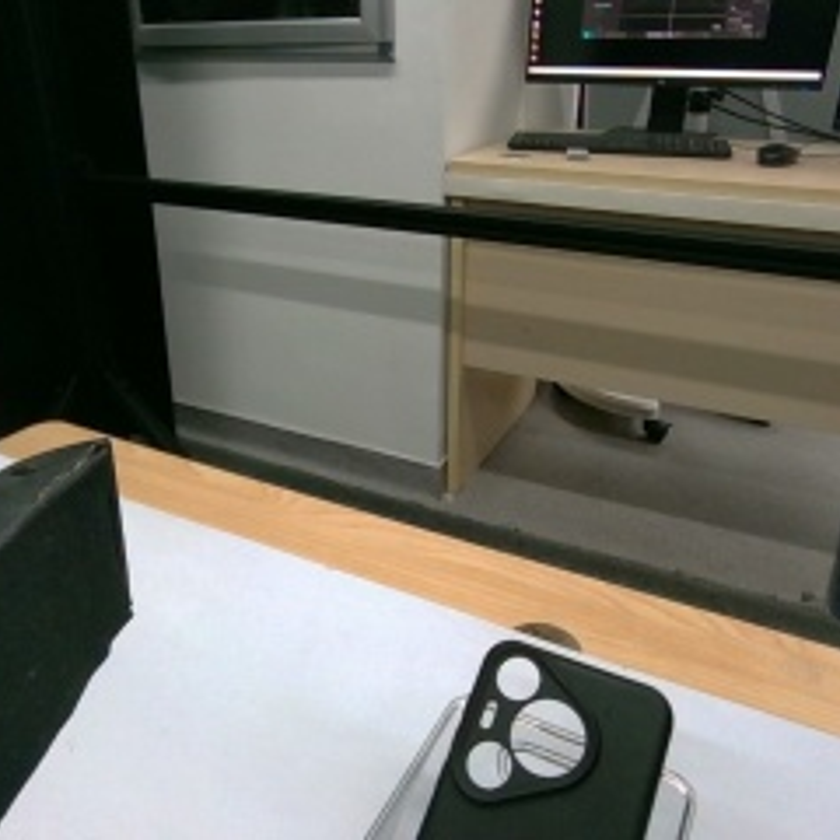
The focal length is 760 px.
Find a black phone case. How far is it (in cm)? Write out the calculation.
Location: (540, 778)
Opposite edges: (456, 735), (652, 800)
Apparent size = √((652 - 456)² + (800 - 735)²) = 206 px
Actual size ≈ 7.5 cm
Distance = focal length · actual size / apparent size = 760 · 7.5 / 206 = 27.7 cm
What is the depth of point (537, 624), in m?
0.494
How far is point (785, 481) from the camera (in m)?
1.831
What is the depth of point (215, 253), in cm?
179.2
